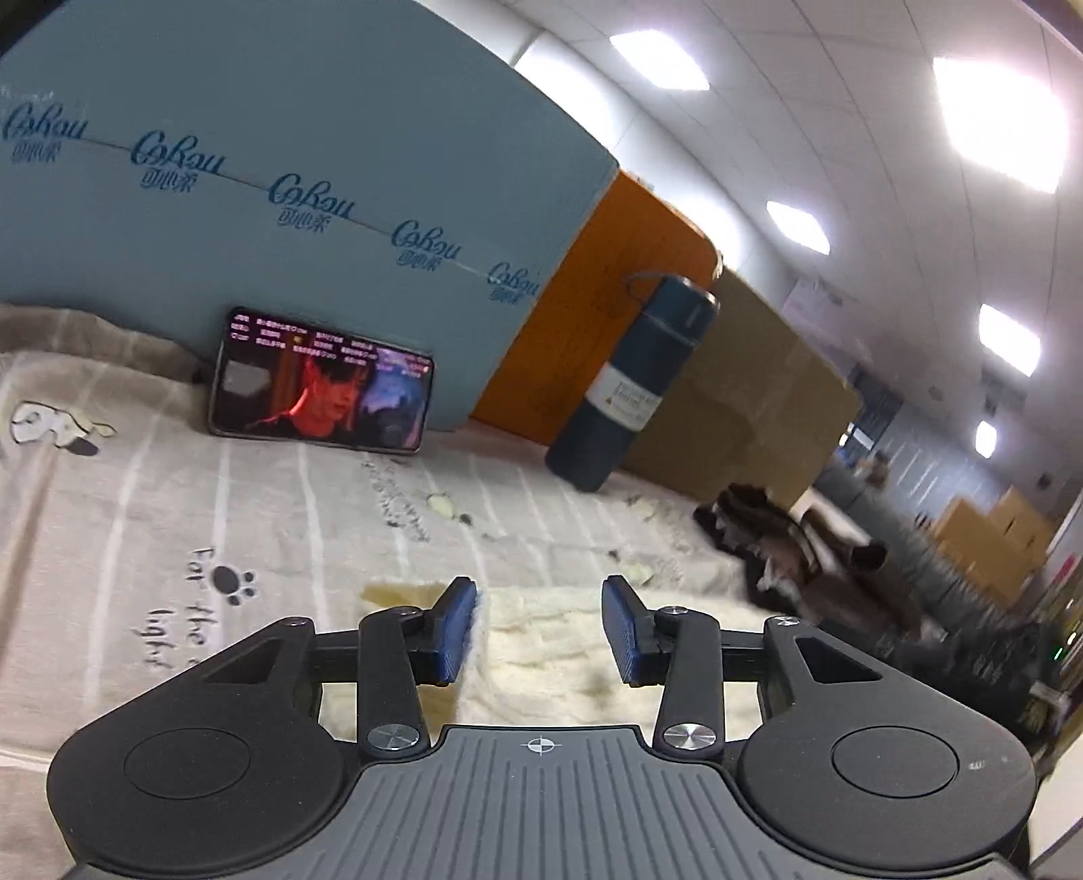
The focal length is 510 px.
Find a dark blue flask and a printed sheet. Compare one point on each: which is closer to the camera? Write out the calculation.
Dark blue flask: pixel (629, 392), depth ≈ 45.1 cm
Printed sheet: pixel (136, 541), depth ≈ 15.1 cm
Comparison: 15.1 < 45.1
Answer: printed sheet
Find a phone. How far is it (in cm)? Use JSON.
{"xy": [321, 389], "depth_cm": 29.4}
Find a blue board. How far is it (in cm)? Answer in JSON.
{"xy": [270, 169], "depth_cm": 20.8}
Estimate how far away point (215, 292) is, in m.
0.230
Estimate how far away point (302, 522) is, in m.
0.221
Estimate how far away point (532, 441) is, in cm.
52.6
